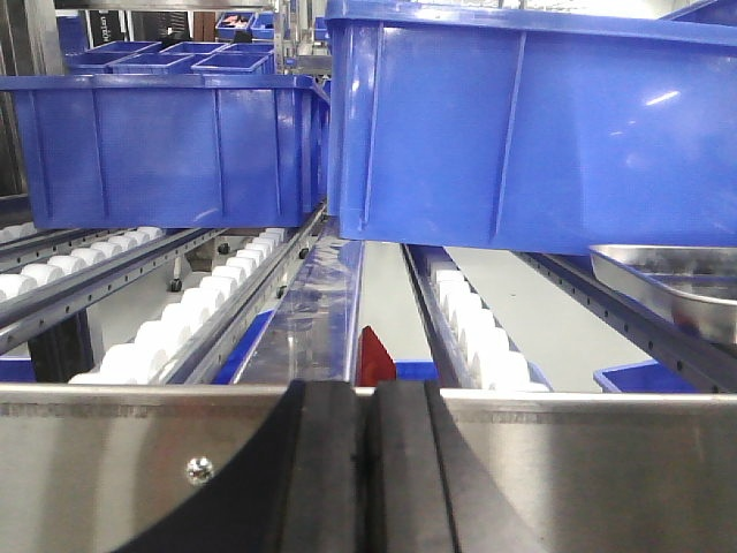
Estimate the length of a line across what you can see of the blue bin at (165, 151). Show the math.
True size ≈ 32.1 cm
Edges: (23, 151), (310, 151)
Size in the image = 310 − 23 = 287 px
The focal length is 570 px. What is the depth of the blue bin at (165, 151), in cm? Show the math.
Distance = focal length × true size ÷ size in the image = 570 × 32.1 ÷ 287 = 63.8 cm
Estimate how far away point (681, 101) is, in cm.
41.9
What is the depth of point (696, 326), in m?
0.281
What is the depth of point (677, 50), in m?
0.403
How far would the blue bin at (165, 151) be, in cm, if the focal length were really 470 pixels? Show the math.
Distance = focal length × true size ÷ size in the image = 470 × 32.1 ÷ 287 = 52.6 cm
